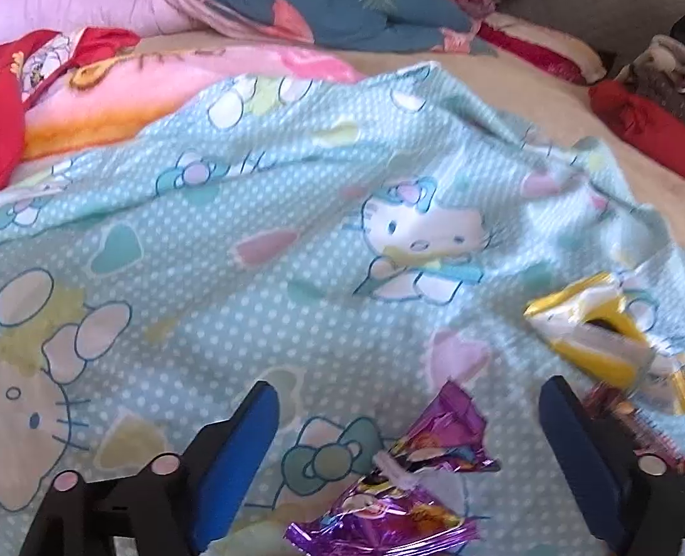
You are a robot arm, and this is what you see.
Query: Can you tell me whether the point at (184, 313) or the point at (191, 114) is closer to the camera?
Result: The point at (184, 313).
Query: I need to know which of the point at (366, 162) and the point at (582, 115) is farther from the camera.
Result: The point at (582, 115).
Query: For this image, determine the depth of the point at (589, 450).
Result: Around 66 mm.
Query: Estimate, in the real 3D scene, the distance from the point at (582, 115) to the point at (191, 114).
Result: Around 684 mm.
